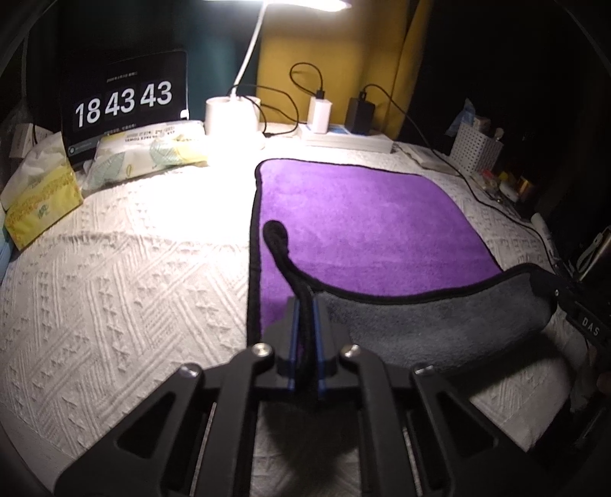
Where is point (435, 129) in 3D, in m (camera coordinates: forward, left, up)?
(0.474, -0.334, 0.301)

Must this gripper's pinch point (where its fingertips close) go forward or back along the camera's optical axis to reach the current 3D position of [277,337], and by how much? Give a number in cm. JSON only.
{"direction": "back", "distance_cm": 4.3}

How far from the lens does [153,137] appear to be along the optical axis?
0.845ft

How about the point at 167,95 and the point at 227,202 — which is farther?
the point at 167,95

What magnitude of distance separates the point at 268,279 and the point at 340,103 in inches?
15.72

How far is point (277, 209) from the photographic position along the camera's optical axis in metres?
0.23

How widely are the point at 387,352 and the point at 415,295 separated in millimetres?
67

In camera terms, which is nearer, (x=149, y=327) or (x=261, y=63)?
(x=149, y=327)

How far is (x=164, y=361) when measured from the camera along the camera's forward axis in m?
0.12

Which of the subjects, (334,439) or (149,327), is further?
(149,327)

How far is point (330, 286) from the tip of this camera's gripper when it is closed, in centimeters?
4.2

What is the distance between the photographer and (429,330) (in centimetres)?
14.7

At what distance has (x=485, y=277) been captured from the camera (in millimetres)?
211

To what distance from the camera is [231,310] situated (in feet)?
0.51

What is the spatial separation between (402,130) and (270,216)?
454 mm

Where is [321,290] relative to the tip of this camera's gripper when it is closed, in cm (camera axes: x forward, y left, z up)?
(2.7, -1.2, 0.5)

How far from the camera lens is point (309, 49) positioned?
0.31 meters

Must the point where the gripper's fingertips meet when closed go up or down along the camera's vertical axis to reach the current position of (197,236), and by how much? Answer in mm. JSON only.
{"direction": "up", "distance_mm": 45}

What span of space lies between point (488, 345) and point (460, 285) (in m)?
0.08

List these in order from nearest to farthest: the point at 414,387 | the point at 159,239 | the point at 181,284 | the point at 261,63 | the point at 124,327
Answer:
the point at 414,387, the point at 124,327, the point at 181,284, the point at 159,239, the point at 261,63

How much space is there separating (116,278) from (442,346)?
259 mm

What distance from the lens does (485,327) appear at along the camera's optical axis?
147 mm

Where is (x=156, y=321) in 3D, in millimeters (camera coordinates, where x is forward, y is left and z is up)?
(136, 105, -52)

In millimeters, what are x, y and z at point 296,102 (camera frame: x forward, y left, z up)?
(399, 16, 285)

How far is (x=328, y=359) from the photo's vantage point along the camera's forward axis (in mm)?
73

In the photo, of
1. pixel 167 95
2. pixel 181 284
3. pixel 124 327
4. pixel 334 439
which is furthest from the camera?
pixel 167 95

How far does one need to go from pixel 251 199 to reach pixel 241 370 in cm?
20.6
